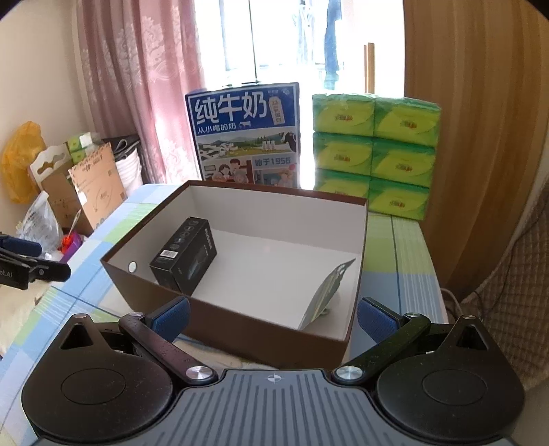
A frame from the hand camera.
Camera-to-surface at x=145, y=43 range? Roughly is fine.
106 cm.
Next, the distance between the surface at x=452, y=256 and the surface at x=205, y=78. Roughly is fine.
145 cm.
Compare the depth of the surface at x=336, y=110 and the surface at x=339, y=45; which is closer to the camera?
The surface at x=336, y=110.
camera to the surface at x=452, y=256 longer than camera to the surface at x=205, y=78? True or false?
False.
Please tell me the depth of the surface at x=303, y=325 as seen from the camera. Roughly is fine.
33 cm.
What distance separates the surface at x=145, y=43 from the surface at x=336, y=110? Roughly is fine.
142 cm.
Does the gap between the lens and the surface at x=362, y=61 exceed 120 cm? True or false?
False.
